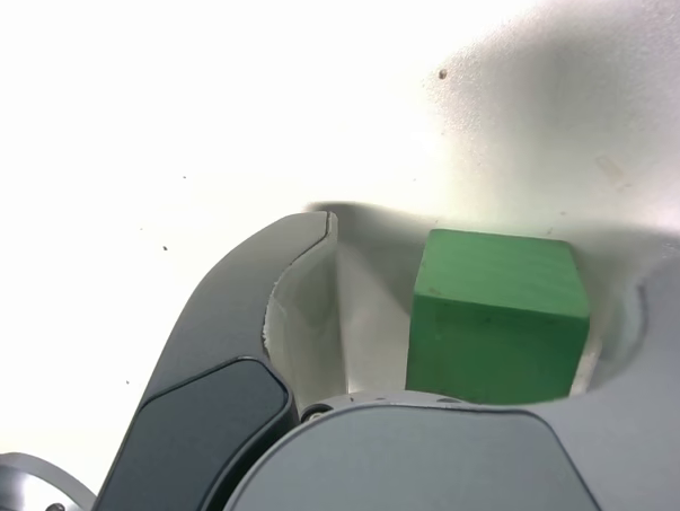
the surface at (556, 354) / the surface at (293, 132) distance - 4 inches
est. distance the surface at (594, 12) to the surface at (572, 345) - 3 inches
camera depth of the surface at (341, 184) - 5 inches
nearer the camera, the surface at (594, 12) or the surface at (17, 291) - the surface at (594, 12)
the surface at (572, 345) camera depth - 4 inches
